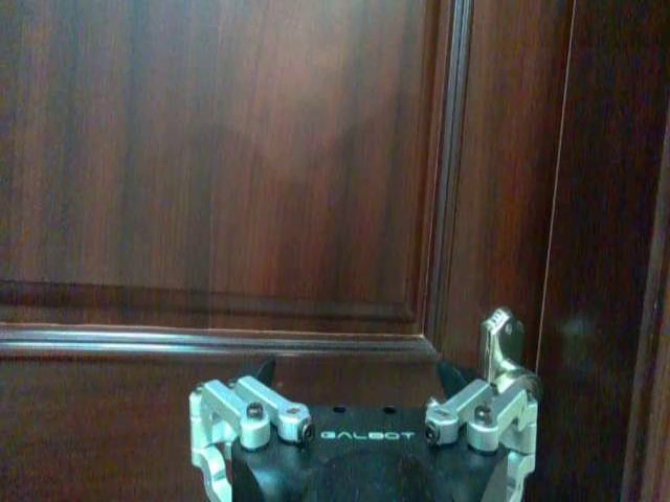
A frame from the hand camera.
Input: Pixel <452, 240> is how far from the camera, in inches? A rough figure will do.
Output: 14 inches
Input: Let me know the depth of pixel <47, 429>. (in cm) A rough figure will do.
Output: 28 centimetres
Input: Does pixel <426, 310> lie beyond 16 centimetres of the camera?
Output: yes
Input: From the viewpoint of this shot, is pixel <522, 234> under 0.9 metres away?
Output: yes
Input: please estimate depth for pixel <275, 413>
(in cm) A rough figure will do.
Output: 13 centimetres
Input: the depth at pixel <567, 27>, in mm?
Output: 348 millimetres
